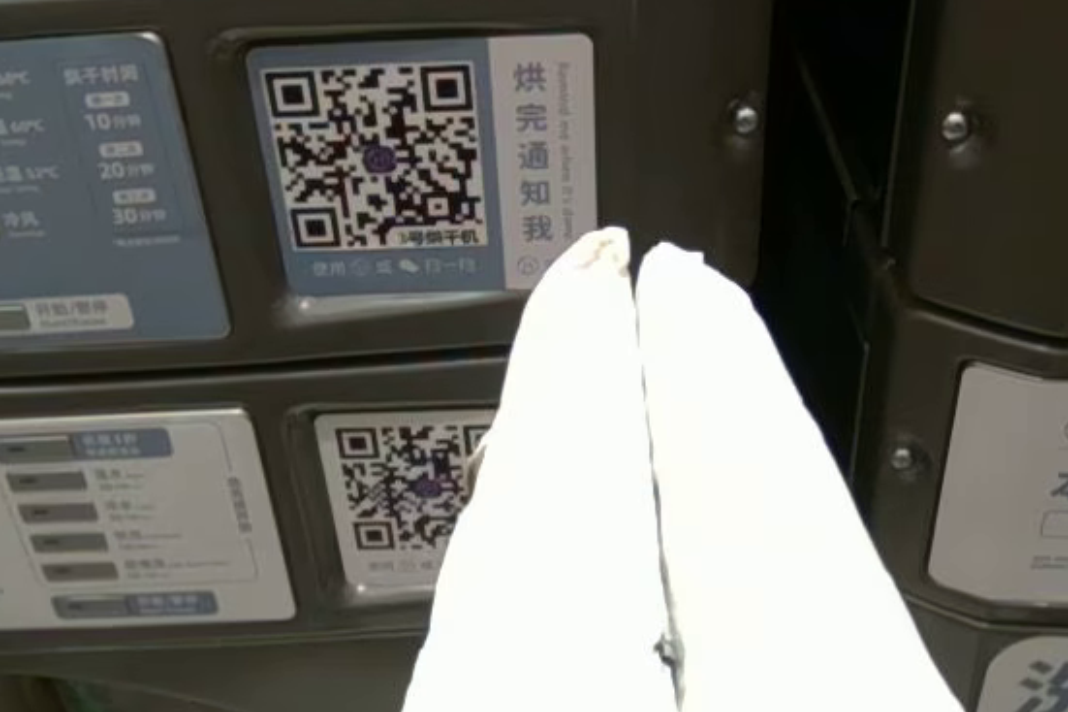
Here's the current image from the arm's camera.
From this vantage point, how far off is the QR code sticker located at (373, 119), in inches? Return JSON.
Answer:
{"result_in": 14.9}
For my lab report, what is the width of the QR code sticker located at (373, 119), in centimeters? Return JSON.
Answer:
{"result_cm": 6.3}
